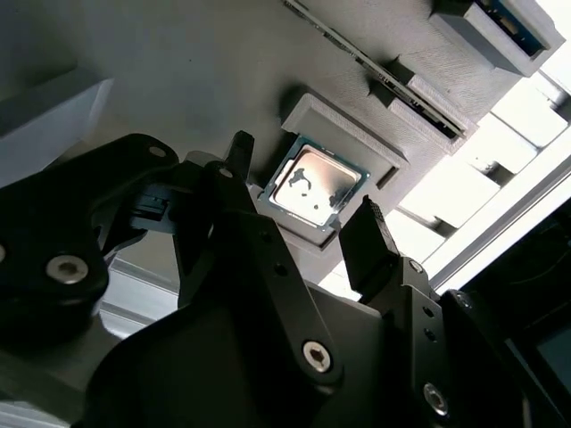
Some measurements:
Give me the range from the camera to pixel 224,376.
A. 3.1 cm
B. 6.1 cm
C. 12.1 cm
B.

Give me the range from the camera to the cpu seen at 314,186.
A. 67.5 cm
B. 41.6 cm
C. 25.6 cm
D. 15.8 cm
D.

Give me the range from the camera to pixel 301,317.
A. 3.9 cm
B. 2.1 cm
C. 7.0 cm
C.

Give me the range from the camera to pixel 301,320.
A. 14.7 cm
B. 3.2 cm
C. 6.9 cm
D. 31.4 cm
C.

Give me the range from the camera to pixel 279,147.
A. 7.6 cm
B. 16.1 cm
B.

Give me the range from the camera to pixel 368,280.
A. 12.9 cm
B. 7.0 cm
A.

